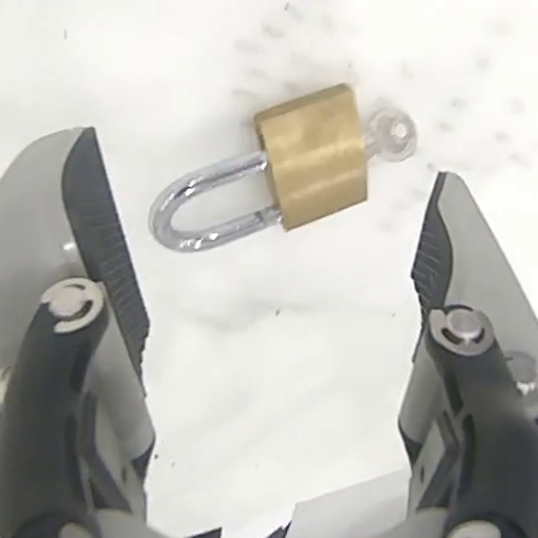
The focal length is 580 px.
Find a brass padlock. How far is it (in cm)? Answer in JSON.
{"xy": [316, 145], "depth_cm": 18.5}
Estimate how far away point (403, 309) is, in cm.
27.4
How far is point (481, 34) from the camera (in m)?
0.207
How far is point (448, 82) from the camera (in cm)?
21.2
